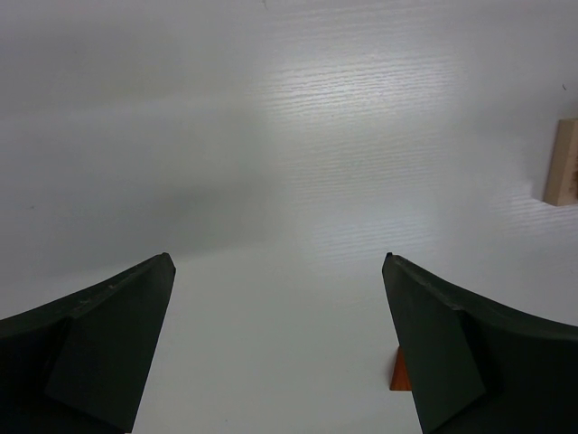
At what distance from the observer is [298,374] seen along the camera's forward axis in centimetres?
34.1

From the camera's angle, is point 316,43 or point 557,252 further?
point 557,252

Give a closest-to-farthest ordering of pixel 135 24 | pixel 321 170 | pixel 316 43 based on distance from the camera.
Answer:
pixel 135 24, pixel 316 43, pixel 321 170

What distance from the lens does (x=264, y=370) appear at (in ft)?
1.08

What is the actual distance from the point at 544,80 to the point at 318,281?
9.75 inches

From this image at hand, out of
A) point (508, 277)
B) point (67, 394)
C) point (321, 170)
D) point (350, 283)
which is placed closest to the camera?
point (67, 394)

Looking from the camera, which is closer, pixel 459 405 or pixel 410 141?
pixel 459 405

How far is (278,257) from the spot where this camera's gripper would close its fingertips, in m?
0.14

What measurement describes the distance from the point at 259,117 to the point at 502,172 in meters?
0.22

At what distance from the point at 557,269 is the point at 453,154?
0.19 m

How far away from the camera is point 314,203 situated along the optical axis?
0.926 feet

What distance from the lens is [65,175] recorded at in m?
0.24

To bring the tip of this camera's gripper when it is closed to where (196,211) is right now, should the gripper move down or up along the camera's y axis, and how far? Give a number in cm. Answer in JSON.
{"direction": "up", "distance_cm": 2.3}

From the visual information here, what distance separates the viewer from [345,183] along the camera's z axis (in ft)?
0.92

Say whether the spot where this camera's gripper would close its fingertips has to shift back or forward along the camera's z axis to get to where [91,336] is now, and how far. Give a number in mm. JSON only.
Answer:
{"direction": "back", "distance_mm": 61}

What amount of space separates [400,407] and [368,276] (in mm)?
178

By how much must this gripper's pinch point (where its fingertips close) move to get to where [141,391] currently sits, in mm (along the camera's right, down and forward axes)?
(-44, 40, -32)

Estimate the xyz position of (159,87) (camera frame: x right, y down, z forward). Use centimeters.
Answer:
(-8.8, -8.6, 23.2)

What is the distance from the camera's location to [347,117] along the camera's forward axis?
0.26 m

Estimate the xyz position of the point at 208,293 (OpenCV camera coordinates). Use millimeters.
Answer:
(-69, 63, 292)

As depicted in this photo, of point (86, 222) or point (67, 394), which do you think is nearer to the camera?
point (67, 394)

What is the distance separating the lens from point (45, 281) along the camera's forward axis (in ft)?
0.86

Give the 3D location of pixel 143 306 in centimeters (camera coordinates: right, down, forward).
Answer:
(-5.0, 3.0, 11.8)

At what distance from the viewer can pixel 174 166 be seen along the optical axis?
252 mm

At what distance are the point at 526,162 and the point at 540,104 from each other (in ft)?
0.16

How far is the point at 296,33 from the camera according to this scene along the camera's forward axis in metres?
0.24

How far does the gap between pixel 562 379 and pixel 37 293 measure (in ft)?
1.04
